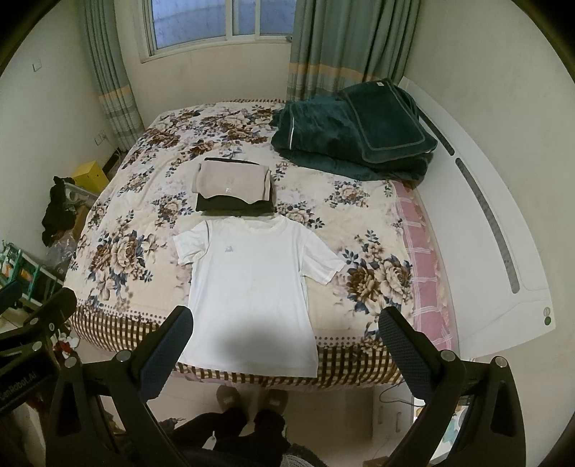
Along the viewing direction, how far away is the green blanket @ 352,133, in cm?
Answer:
About 100.2 cm.
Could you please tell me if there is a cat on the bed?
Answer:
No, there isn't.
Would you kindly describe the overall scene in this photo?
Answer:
This is a view looking down into a bedroom, with a bed covered in a floral sheet and a white shirt lying on it. Some folded fabric and a dark green bundle are also on the bed, and there is a curtained window beyond it. Black gripper parts are visible along the lower edge, and someone's feet can be seen on the floor.
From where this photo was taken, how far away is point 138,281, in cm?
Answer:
Estimated at 76.0 cm.
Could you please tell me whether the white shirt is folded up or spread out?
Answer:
The white shirt is spread out flat.
